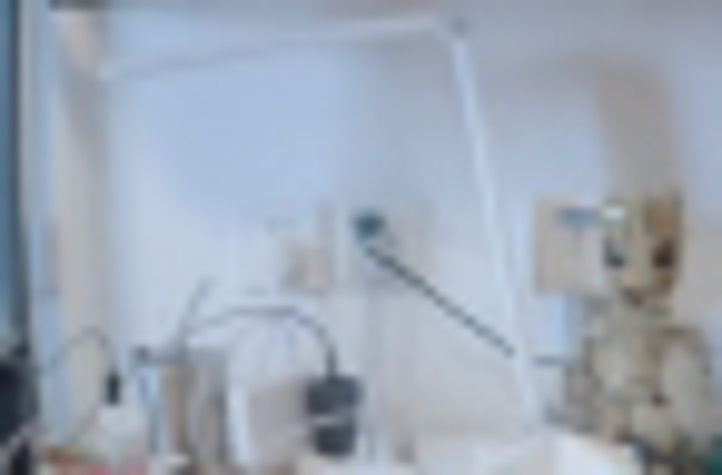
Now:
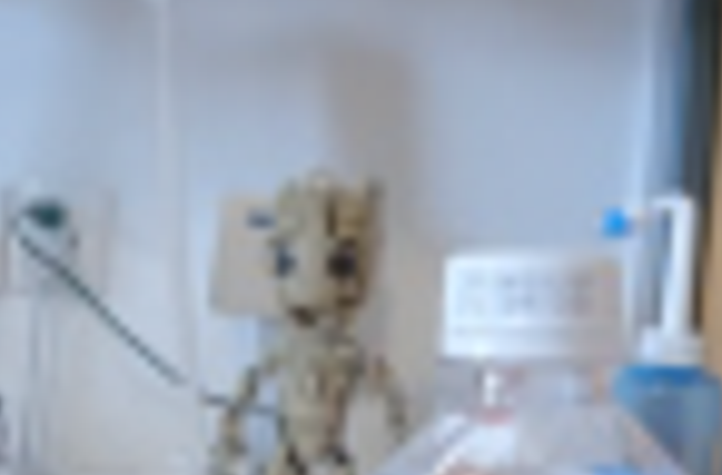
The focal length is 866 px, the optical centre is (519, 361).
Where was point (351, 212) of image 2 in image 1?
[664, 217]
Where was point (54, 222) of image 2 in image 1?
[373, 229]
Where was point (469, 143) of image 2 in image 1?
[716, 139]
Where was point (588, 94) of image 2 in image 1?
out of view
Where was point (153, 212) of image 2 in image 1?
[463, 216]
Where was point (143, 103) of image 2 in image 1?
[441, 127]
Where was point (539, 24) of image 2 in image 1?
out of view
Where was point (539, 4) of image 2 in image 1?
out of view
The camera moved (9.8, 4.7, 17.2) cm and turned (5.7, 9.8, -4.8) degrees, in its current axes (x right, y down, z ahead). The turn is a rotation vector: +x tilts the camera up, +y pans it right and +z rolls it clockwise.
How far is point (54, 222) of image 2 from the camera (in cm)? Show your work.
Match in image 1: (373, 229)
Lens distortion: too large to triangulate
Estimated depth ≈ 57.9 cm
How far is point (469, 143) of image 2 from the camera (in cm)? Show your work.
Match in image 1: (716, 139)
Lens distortion: too large to triangulate
Estimated depth ≈ 63.4 cm
